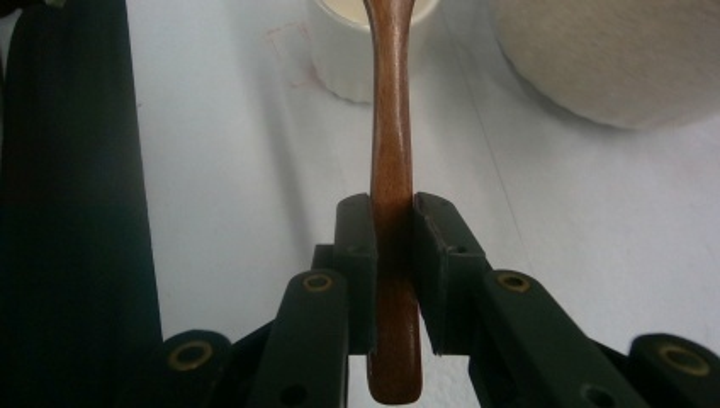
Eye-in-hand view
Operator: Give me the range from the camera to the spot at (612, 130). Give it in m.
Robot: 0.233 m
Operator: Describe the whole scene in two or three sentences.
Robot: A dark two-jaw gripper holds a brown wooden handle upright in the middle of the view, above a white surface. A white cup-like container sits behind the top of the handle, and a rounded beige object is at the upper right. A dark strip runs down the left side.
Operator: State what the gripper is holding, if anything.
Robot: The gripper is holding a brown wooden utensil by its handle.
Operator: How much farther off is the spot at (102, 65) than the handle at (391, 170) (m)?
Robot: 0.124 m
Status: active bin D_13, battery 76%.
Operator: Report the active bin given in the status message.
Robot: D_13
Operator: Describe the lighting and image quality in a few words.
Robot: Dim, slightly soft and grainy.
